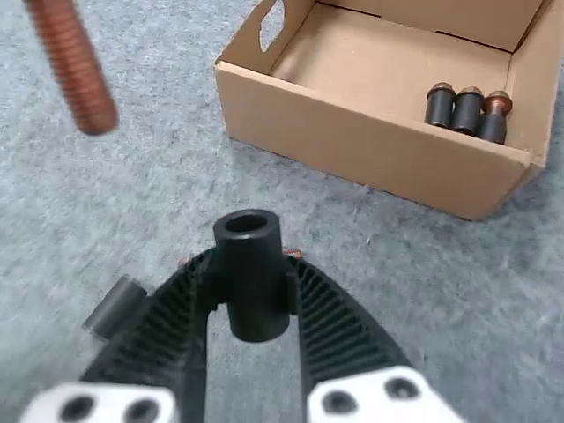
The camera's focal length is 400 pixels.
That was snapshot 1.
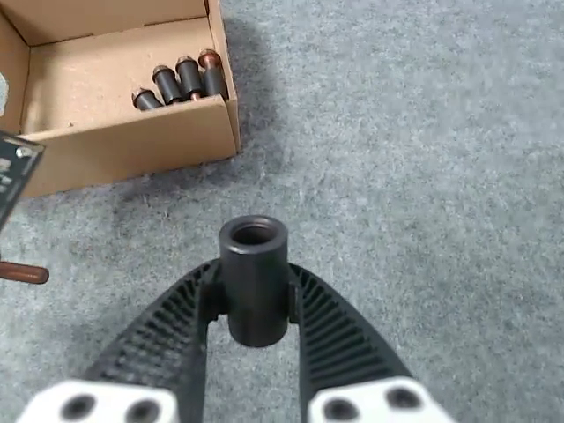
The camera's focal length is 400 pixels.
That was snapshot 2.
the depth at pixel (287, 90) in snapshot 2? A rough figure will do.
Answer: The camera's distance to pixel (287, 90) in snapshot 2 comes out to 340 mm.
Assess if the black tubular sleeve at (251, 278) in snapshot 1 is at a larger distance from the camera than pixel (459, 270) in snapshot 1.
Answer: no
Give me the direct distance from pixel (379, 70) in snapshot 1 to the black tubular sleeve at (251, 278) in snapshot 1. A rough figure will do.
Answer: In the real scene, pixel (379, 70) in snapshot 1 and the black tubular sleeve at (251, 278) in snapshot 1 are separated by 265 mm, point to point.
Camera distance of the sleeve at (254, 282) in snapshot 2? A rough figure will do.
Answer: Measured from the camera, the sleeve at (254, 282) in snapshot 2 is 114 mm away.
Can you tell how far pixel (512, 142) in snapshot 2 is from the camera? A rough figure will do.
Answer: The z-distance from the camera to pixel (512, 142) in snapshot 2 is 299 mm.
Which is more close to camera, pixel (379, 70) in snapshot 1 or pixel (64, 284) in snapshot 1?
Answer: Between pixel (379, 70) in snapshot 1 and pixel (64, 284) in snapshot 1, the one closer to the camera is pixel (64, 284) in snapshot 1.
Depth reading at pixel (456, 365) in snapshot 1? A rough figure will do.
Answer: Pixel (456, 365) in snapshot 1 appears at a camera distance of 207 mm.
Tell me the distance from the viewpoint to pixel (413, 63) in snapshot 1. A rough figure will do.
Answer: Looking through the camera, pixel (413, 63) in snapshot 1 is about 329 mm away.
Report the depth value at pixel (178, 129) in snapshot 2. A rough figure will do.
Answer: The z-distance from the camera to pixel (178, 129) in snapshot 2 is 274 mm.
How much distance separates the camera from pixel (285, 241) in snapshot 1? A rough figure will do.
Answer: In camera coordinates, pixel (285, 241) in snapshot 1 has a depth of 248 mm.
